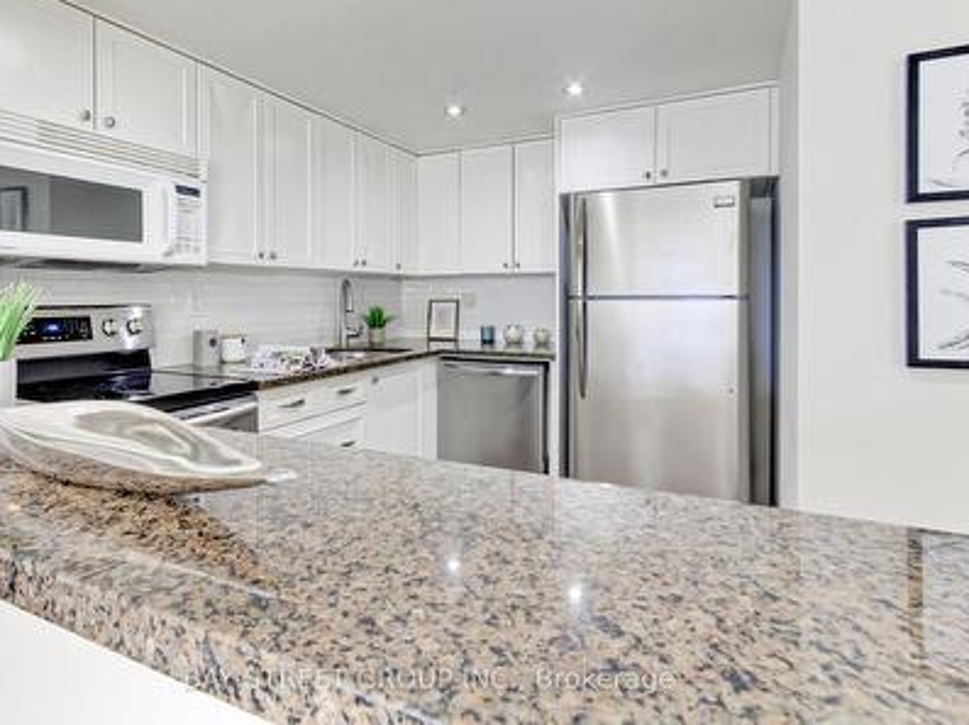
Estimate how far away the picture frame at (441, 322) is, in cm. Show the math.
Endpoints: (444, 297), (444, 341)
Real size ≈ 31.9 cm
Apparent size = 341 − 297 = 44 px
Focal length ≈ 610 px
Distance = focal length × real size / apparent size = 610 × 31.9 / 44 = 442.2 cm
